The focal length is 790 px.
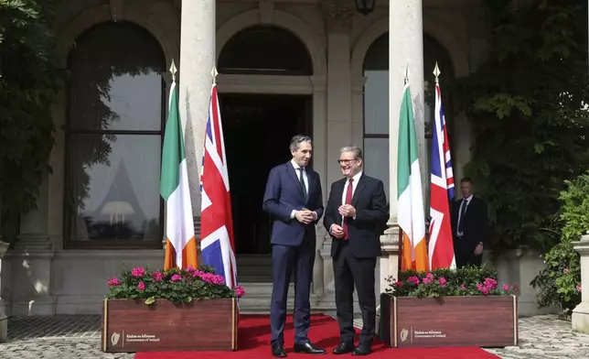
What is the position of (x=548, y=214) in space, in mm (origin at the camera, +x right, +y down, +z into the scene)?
(4079, 566, 12734)

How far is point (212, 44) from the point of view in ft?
31.8

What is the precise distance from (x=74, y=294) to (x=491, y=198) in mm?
7000

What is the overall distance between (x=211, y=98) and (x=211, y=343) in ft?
9.27

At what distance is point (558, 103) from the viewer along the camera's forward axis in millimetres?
13016

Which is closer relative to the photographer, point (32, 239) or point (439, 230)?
point (439, 230)

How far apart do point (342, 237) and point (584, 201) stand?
454cm

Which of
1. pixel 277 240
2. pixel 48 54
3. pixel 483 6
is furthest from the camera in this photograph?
pixel 483 6

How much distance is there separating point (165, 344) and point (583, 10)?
8795 mm

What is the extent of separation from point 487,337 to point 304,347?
2.07 metres

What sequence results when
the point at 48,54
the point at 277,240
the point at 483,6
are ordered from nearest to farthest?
1. the point at 277,240
2. the point at 48,54
3. the point at 483,6

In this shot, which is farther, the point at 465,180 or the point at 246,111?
the point at 246,111

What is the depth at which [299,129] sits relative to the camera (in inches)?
557

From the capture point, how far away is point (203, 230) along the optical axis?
8.96 meters

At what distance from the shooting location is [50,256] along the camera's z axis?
1278 centimetres

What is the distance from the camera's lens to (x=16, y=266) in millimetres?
12602

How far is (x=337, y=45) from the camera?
13.7 m

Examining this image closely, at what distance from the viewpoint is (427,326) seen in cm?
855

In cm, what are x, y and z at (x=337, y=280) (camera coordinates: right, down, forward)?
(44, 105, 827)

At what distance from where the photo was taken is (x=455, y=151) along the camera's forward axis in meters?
13.8

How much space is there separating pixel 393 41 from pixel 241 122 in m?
6.06

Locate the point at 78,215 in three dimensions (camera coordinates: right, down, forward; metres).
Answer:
(-3.65, 0.61, 13.37)

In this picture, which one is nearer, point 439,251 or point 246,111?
point 439,251
